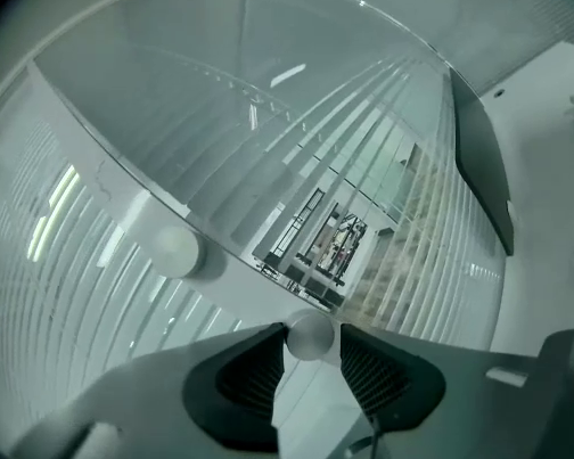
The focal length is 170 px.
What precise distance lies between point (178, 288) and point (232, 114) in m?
0.171

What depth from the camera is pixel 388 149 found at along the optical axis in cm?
18.7

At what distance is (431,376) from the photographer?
2.9 centimetres

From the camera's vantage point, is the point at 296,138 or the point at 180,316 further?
the point at 296,138

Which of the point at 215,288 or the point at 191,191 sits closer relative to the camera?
the point at 215,288

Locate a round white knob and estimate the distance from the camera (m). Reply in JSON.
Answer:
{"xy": [311, 337], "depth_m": 0.103}

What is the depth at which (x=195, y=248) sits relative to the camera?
9.6 cm

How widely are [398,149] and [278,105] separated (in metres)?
0.160

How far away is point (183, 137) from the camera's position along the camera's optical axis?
0.148 meters

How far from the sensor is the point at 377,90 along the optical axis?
0.710 ft

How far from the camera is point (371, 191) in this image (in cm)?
16.9

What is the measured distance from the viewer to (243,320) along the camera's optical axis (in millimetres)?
104

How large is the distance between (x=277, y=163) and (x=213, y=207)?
0.068 metres

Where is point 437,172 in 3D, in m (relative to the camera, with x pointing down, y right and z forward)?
(-0.090, 0.218, 0.192)

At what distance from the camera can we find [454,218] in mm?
177

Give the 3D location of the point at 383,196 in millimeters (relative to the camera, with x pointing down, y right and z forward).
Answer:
(-38, 105, 170)

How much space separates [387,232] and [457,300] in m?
0.150

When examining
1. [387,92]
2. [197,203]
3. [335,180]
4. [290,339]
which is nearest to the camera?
[290,339]
